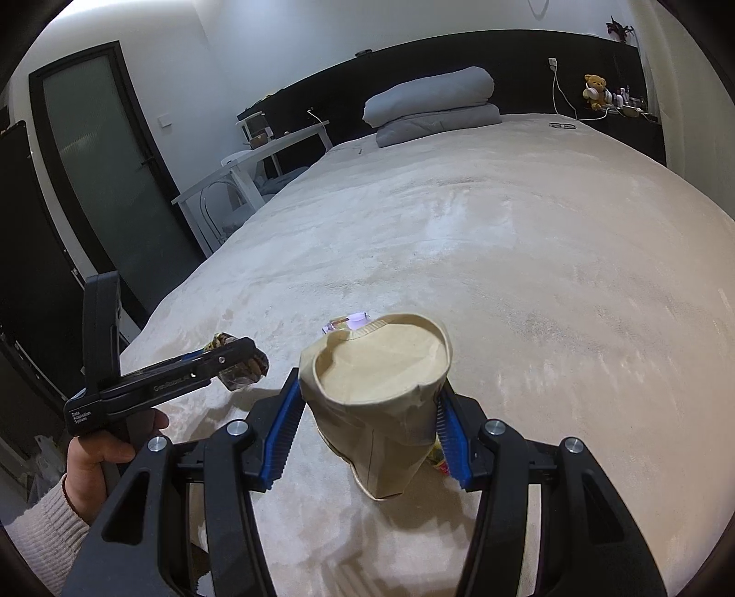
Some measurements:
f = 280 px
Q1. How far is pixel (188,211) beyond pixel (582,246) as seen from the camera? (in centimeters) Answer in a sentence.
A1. The additional distance from the camera to pixel (188,211), beyond pixel (582,246), is 97.4 centimetres.

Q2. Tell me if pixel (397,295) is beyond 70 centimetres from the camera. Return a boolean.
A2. False

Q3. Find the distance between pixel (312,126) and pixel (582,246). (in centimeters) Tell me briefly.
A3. The Euclidean distance from pixel (312,126) to pixel (582,246) measures 172.9 centimetres.

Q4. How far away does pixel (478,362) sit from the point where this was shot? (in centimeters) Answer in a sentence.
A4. From the viewpoint of this photo, pixel (478,362) is 22.8 centimetres away.

